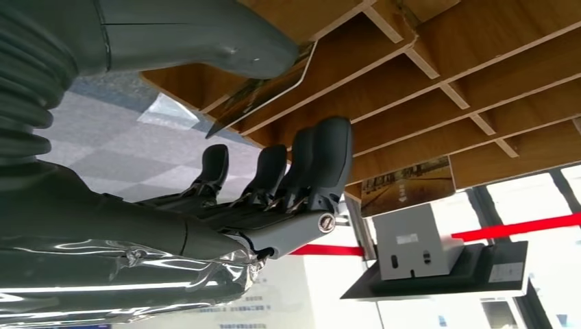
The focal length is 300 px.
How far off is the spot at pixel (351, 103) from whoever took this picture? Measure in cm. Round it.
About 13 cm from the camera.
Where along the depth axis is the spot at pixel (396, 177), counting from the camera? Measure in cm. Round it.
14 cm from the camera.
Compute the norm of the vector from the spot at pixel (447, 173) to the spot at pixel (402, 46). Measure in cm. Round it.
Close to 6 cm.
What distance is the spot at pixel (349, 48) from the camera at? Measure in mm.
Somewhere near 113 mm.
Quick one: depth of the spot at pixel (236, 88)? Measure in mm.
The depth is 120 mm.
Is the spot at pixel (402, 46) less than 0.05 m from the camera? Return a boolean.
False
